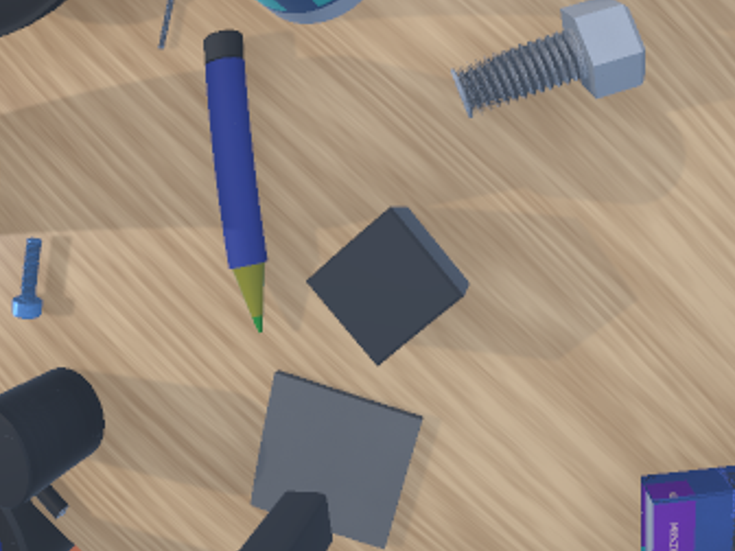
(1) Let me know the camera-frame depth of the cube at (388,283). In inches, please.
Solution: 8.0 in
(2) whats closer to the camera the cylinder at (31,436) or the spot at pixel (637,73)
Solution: The spot at pixel (637,73)
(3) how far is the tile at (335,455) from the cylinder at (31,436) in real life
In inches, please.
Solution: 5.1 in
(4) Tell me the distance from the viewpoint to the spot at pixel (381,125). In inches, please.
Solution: 9.3 in
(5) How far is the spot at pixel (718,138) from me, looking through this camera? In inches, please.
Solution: 8.2 in
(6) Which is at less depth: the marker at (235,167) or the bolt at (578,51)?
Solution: The bolt
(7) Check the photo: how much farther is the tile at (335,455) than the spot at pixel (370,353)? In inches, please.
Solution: 1.7 in
